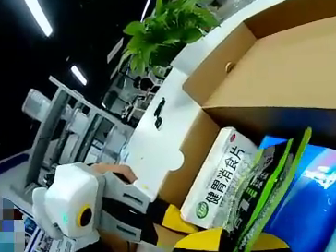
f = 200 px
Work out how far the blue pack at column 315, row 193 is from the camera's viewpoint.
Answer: About 9 centimeters.
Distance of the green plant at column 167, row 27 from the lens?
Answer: About 57 centimeters.
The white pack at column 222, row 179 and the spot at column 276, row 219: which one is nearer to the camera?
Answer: The spot at column 276, row 219.
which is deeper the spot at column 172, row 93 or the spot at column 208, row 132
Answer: The spot at column 172, row 93.
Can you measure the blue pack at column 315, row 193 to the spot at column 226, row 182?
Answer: About 10 centimeters.
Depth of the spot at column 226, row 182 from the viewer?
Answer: About 19 centimeters.
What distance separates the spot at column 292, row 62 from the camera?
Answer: About 14 centimeters.
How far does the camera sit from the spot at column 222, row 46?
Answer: About 26 centimeters.
